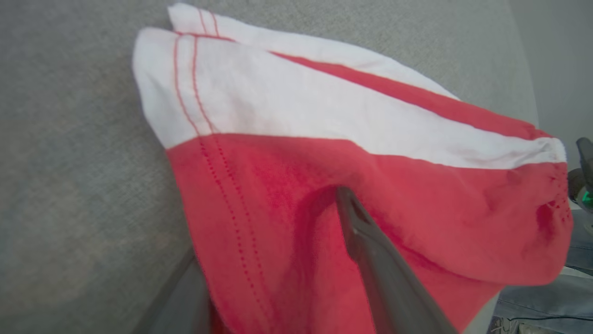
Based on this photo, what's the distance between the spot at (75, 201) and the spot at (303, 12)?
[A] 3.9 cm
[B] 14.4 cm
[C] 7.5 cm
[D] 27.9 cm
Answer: B
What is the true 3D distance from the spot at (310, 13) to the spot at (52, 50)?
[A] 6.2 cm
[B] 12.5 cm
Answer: B
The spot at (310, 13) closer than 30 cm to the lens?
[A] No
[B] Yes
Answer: B
